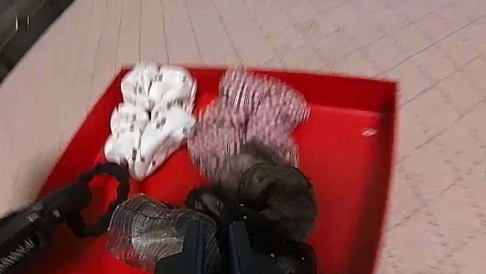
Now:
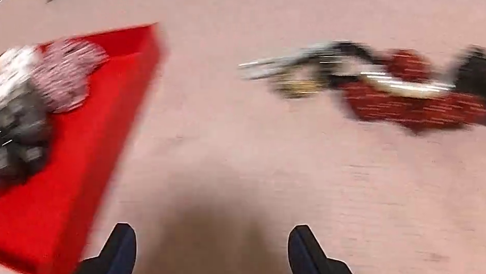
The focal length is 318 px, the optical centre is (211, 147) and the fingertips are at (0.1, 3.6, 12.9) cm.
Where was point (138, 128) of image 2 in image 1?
[378, 247]
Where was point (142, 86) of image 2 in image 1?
[387, 176]
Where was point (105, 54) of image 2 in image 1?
[306, 104]
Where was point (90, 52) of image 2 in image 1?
[293, 102]
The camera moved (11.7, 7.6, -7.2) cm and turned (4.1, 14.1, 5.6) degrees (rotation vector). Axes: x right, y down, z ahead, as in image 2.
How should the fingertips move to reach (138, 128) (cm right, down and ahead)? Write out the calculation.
Same point in image 1: (378, 247)
Lens distortion: too large to triangulate
Depth ≈ 24.6 cm
Right of the camera ≈ -5.8 cm
Down from the camera ≈ -1.5 cm
Offset = (right, down, depth) − fingertips = (-5.8, -1.5, 24.6) − (0.1, 3.6, 12.9) = (-5.9, -5.1, 11.7) cm
Between the fingers? no
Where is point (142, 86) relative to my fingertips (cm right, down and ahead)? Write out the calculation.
Same point in image 1: (387, 176)
Lens distortion: too large to triangulate
Depth ≈ 25.6 cm
Right of the camera ≈ -5.7 cm
Down from the camera ≈ -5.1 cm
Offset = (right, down, depth) − fingertips = (-5.7, -5.1, 25.6) − (0.1, 3.6, 12.9) = (-5.8, -8.7, 12.7) cm
Between the fingers? no
